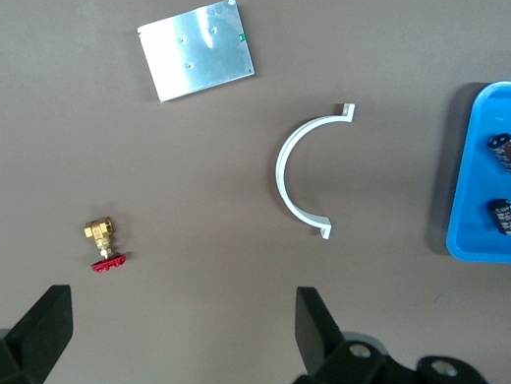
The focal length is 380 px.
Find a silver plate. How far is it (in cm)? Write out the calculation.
Location: (197, 48)
Edge pixels: (148, 64), (244, 35)
Size in pixels = √((244 - 148)² + (64 - 35)²) = 100 px
Physical size ≈ 12.9 cm
Depth = focal length · physical size / size in pixels = 380 · 12.9 / 100 = 49.0 cm
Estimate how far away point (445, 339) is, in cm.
63.1
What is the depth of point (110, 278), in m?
0.606
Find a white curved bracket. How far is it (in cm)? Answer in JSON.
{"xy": [316, 221], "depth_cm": 55.9}
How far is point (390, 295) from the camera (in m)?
0.613
